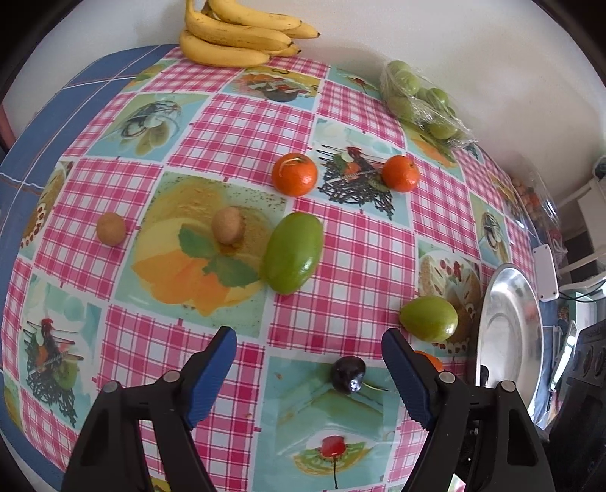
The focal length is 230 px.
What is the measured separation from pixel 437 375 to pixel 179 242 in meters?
0.18

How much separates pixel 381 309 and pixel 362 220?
0.264ft

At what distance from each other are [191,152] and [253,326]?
0.17 meters

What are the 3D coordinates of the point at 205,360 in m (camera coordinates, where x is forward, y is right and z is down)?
(0.073, -0.037, 0.034)

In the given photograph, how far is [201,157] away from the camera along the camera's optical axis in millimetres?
179

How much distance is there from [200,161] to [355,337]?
20.0cm

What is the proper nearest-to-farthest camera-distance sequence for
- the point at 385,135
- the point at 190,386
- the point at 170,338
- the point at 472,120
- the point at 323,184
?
the point at 190,386 < the point at 170,338 < the point at 323,184 < the point at 385,135 < the point at 472,120

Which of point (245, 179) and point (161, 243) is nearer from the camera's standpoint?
point (161, 243)

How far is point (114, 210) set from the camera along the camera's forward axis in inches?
5.66

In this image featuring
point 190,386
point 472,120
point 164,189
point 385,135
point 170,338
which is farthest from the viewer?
point 472,120

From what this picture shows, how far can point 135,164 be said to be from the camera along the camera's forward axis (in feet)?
0.52

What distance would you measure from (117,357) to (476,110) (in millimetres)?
661

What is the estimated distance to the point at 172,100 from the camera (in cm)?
18.9

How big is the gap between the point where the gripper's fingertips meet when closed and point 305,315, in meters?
0.04

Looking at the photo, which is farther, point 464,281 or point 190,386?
point 464,281

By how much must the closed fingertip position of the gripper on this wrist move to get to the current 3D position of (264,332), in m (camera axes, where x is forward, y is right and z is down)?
(0.023, -0.029, 0.011)

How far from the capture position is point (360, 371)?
0.14m

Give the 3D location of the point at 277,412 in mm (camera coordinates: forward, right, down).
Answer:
(138, -20, 101)

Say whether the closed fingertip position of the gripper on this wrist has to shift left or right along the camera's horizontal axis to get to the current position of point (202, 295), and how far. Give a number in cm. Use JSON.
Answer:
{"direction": "left", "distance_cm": 7.2}

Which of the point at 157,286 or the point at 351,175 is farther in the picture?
the point at 351,175

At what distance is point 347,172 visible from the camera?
219mm

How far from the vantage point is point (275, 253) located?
0.14 meters

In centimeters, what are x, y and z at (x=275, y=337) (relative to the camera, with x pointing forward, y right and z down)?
(15.5, -2.2, 4.9)

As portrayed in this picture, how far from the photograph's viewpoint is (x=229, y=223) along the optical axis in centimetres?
14.7

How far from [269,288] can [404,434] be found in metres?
0.18

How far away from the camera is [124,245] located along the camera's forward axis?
0.460ft

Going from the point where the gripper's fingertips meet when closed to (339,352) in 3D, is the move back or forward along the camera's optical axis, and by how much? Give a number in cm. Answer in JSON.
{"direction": "forward", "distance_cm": 3.3}
